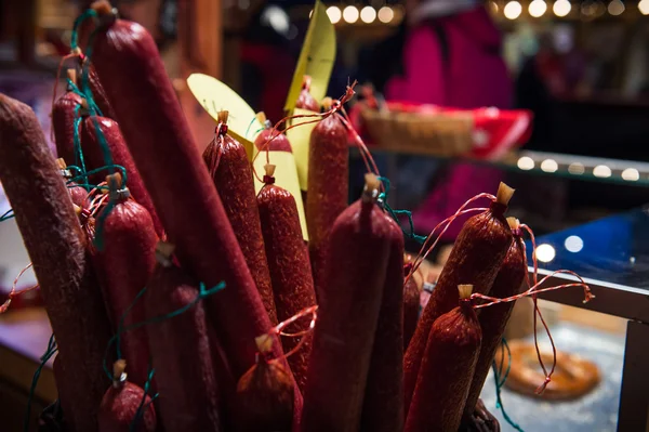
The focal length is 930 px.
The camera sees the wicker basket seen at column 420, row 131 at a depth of 168.5 centimetres.
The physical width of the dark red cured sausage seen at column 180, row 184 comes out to 4.4 centimetres.
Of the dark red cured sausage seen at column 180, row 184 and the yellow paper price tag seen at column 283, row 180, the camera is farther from the yellow paper price tag.
